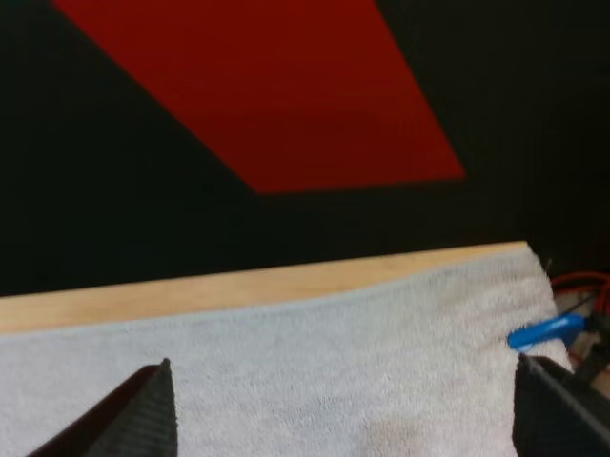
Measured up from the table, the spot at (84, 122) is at 138 mm.
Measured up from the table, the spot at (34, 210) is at 56 mm.
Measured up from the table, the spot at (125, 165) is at 95 mm.
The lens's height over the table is 408 mm.
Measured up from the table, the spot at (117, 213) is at 42 mm.
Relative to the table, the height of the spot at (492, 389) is 0 mm.
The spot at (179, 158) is 95 mm above the table.
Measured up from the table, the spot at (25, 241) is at 21 mm.
